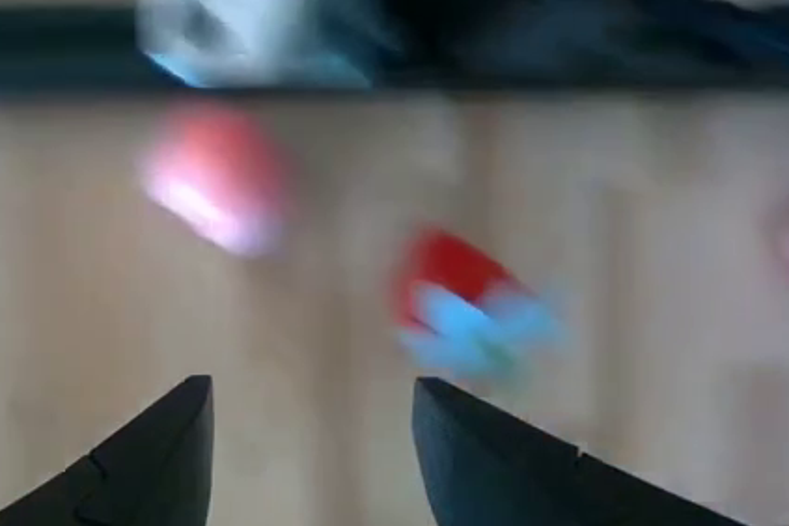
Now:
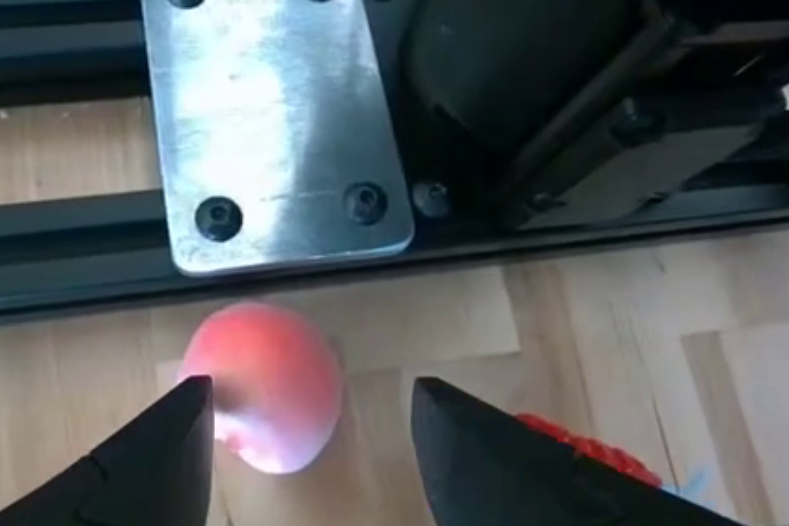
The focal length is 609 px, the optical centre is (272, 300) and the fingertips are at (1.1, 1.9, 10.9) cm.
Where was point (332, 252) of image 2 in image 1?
[298, 77]
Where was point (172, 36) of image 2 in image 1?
out of view
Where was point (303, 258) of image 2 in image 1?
[272, 79]
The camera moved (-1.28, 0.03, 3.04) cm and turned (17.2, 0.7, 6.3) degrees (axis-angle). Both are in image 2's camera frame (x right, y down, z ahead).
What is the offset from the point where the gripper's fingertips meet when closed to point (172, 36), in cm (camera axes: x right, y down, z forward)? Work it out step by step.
Match in image 1: out of view, so can't triangulate
Depth by eye ≈ 13.2 cm
Right of the camera = (x - centre x) * depth / focal length = (172 - 272) * 13.2 / 609 = -2.2 cm
Down from the camera = (y - centre y) * depth / focal length = (36 - 300) * 13.2 / 609 = -5.7 cm
From the fingertips = (right, down, depth) - fingertips = (-2.2, -5.7, 13.2) - (1.1, 1.9, 10.9) = (-3.3, -7.6, 2.3) cm
Between the fingers? no
